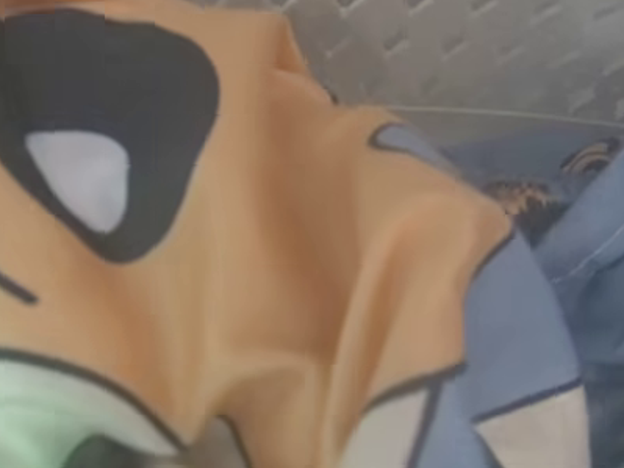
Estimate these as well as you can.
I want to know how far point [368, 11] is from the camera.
16.2 centimetres

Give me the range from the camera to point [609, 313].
15.2 centimetres

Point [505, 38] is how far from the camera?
17.3 centimetres

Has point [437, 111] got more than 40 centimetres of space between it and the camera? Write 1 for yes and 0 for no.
0

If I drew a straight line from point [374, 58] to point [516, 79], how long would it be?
3.5 centimetres

